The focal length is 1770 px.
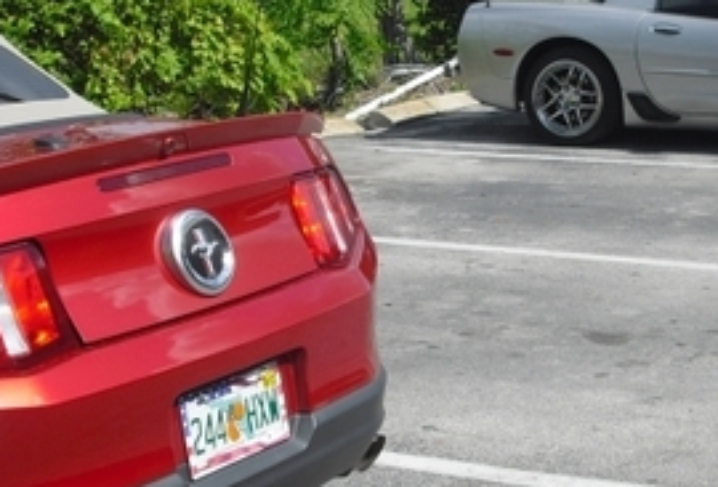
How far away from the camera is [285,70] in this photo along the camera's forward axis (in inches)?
499

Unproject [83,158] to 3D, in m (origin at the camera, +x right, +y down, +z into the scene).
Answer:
(-0.63, -0.20, 4.15)

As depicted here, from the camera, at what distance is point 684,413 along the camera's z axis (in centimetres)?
635

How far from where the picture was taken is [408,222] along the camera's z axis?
10085mm

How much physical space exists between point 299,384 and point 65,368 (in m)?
0.76

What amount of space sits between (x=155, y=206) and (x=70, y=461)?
64 cm

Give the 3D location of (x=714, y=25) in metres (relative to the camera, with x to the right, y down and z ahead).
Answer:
(2.46, -1.51, 12.11)

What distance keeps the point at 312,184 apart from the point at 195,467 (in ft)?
3.00

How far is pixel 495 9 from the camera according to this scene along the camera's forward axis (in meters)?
13.0

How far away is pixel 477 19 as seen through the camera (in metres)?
13.0

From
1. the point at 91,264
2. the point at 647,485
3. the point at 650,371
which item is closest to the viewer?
the point at 91,264

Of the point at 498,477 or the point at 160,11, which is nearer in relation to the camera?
the point at 498,477

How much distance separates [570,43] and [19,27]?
3.84m

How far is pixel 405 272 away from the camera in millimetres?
8741

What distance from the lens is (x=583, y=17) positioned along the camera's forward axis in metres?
12.5

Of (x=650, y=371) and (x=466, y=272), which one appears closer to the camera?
(x=650, y=371)

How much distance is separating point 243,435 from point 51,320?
2.02ft

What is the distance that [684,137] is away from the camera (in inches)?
515

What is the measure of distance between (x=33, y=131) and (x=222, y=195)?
1.05m

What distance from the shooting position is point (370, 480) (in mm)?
5768

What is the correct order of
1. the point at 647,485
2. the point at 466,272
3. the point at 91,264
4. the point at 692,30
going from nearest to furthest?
the point at 91,264 → the point at 647,485 → the point at 466,272 → the point at 692,30

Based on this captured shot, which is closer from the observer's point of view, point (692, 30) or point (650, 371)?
point (650, 371)

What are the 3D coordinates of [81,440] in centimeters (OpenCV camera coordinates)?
(-59, 42, 388)
